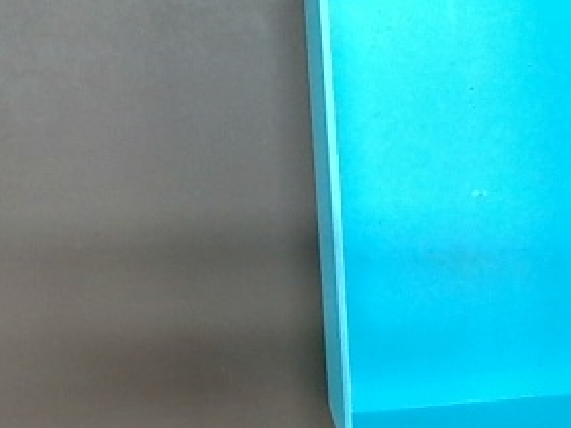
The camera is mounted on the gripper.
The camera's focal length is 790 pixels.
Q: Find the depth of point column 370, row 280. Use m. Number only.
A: 0.565
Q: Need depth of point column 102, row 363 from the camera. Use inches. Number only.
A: 21.4
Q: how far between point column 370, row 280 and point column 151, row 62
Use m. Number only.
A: 0.212
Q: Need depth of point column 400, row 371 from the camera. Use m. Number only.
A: 0.577
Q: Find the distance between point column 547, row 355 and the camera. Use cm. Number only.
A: 59.1
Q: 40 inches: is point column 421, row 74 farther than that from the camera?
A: no
